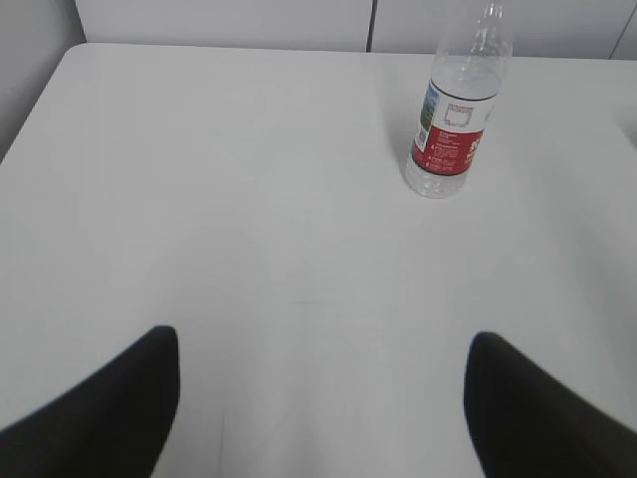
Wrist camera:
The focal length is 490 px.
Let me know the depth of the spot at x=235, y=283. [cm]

40.7

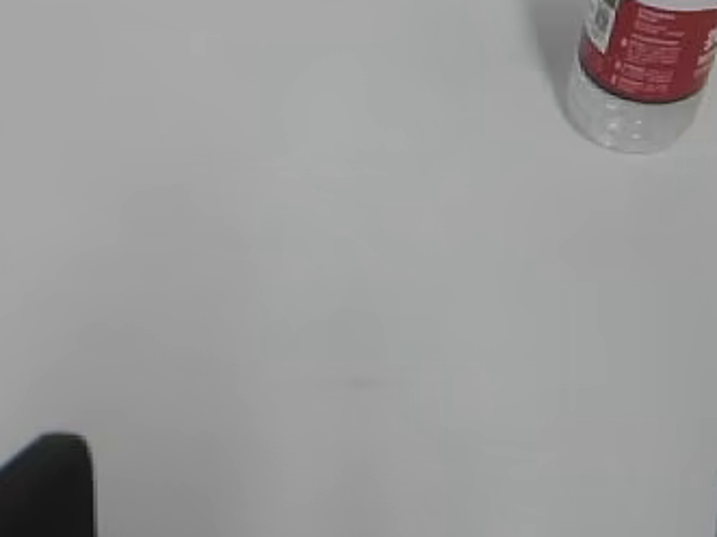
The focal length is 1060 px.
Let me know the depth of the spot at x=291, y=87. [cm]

51.1

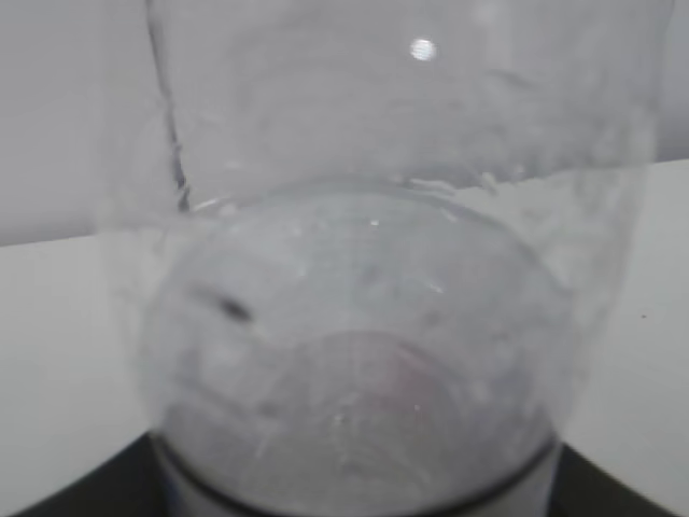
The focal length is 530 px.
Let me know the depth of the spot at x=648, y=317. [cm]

26.8

